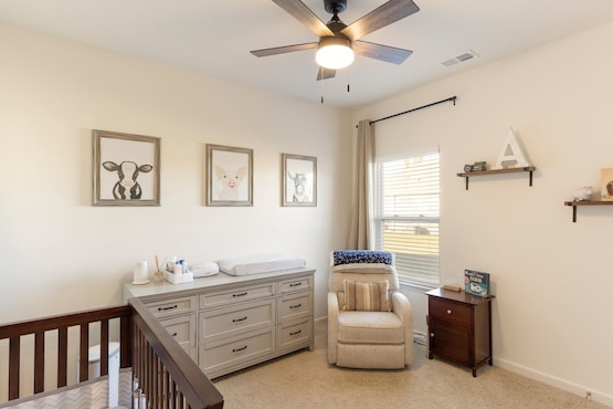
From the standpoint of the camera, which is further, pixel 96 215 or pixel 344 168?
pixel 344 168

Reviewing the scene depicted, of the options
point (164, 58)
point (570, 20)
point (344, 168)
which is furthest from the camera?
point (344, 168)

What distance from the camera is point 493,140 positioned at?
9.87 ft

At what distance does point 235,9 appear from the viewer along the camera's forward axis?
216cm

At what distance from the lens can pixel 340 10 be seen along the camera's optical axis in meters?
2.07

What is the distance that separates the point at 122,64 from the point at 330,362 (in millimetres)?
3135

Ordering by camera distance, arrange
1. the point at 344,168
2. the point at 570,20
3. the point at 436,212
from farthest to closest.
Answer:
the point at 344,168 > the point at 436,212 > the point at 570,20

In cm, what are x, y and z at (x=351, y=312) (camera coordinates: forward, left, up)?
(314, -43, -102)

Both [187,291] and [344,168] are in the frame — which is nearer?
[187,291]

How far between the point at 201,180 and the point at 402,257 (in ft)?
7.94

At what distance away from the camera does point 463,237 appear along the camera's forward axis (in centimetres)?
324

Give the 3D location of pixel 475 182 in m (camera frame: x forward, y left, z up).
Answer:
(3.15, -1.61, 0.21)

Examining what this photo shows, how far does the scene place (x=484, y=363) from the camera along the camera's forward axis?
2.97m

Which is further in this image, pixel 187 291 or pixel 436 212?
pixel 436 212

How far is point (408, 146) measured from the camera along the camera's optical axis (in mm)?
3754

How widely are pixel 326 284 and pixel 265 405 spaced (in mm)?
1967

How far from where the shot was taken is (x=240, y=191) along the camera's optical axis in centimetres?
346

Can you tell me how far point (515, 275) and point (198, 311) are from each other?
2.71 meters

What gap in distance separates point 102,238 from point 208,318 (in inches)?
43.0

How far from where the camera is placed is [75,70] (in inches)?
103

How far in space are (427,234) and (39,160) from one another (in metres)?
3.60

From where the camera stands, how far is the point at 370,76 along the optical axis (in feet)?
10.8

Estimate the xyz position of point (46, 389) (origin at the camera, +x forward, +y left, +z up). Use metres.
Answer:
(2.47, 1.93, -1.38)
